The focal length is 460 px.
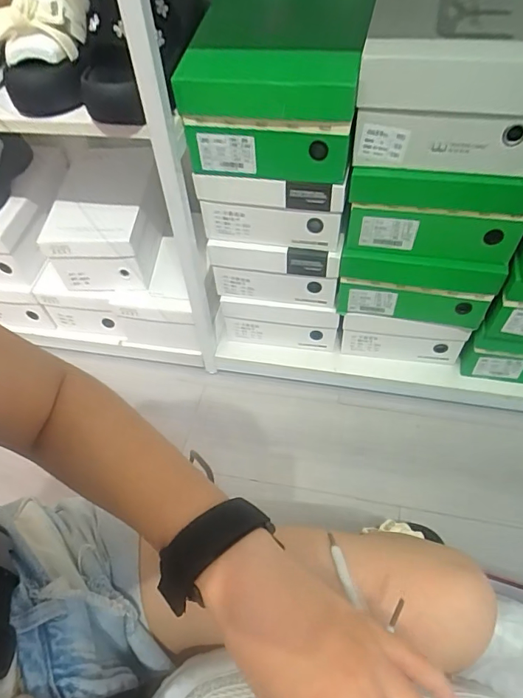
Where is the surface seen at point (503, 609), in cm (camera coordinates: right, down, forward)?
(26.7, 28.9, 45.1)

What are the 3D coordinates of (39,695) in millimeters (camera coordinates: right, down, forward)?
(-132, 205, 229)

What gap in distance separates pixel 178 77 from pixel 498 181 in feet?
1.349

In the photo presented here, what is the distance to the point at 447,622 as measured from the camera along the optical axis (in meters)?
0.269

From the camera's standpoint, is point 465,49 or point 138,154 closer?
point 465,49

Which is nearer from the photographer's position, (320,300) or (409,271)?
(409,271)

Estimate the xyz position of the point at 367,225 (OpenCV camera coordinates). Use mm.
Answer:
(155, -165, 726)

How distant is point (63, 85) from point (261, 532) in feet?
2.156

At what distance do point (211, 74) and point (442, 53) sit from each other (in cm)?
25.7

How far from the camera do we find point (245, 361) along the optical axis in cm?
92.6

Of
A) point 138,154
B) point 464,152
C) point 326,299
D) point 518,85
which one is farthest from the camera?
point 138,154

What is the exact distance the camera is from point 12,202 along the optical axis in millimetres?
884

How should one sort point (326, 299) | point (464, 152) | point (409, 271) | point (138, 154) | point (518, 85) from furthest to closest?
point (138, 154)
point (326, 299)
point (409, 271)
point (464, 152)
point (518, 85)

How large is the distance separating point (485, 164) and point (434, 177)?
0.197 ft

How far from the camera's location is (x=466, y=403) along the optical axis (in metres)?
0.865

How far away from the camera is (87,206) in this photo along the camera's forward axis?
2.891 feet

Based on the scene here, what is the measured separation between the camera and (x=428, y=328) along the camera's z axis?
2.709 ft

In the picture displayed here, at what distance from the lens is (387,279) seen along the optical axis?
0.762m

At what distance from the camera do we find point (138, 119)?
0.627 m

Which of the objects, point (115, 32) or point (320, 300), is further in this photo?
point (320, 300)

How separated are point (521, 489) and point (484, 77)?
1.991 ft

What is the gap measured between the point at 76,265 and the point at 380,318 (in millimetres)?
547

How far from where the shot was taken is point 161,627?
0.317m
